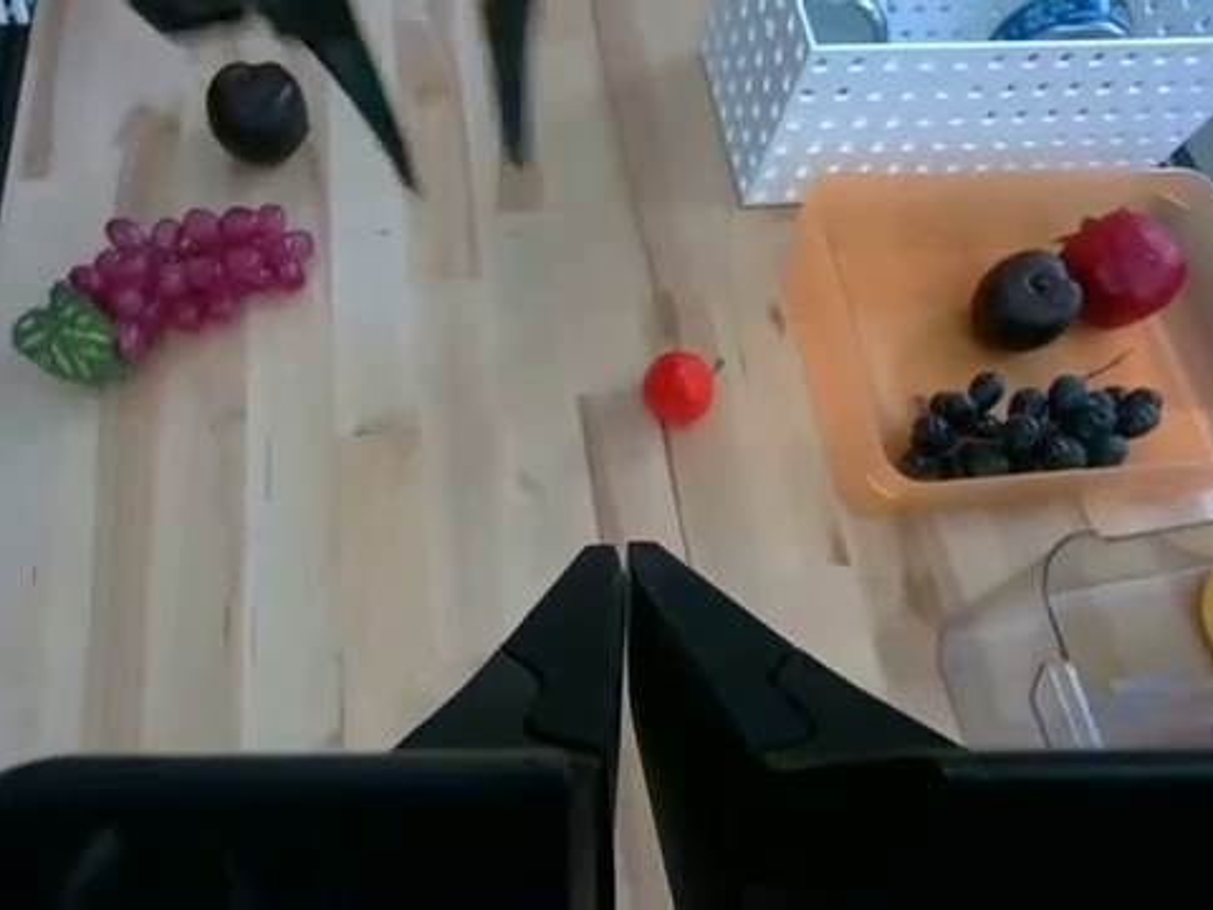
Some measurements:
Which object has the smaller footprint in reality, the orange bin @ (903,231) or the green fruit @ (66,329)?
green fruit

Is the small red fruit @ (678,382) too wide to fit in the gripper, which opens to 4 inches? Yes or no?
no

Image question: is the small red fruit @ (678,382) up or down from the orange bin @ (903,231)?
down

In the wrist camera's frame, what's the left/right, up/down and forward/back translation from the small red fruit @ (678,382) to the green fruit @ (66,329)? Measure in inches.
12 to the left, then 1 up, then 1 back

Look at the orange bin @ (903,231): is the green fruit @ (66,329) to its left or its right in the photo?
left

